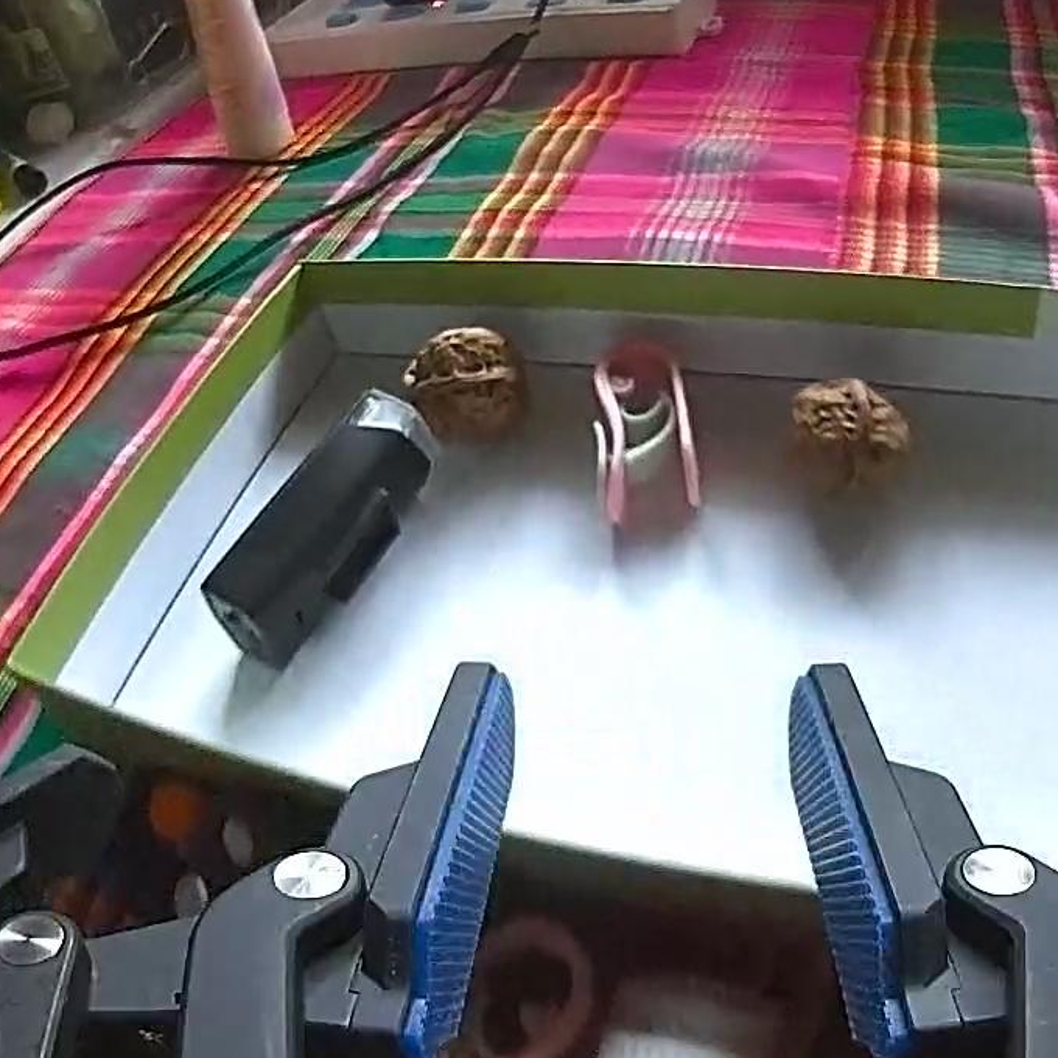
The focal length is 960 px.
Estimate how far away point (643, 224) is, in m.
0.31
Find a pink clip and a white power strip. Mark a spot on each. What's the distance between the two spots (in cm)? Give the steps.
Pink clip: pixel (644, 414), depth ≈ 22.3 cm
White power strip: pixel (644, 7), depth ≈ 40.6 cm
Difference in the image plane ≈ 19.5 cm
Depth difference = 40.6 - 22.3 = 18.3 cm
Distance = √(difference in the image plane² + depth difference²) = √(19.5² + 18.3²) = 26.7 cm
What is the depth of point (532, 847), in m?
0.14
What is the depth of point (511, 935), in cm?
14.0
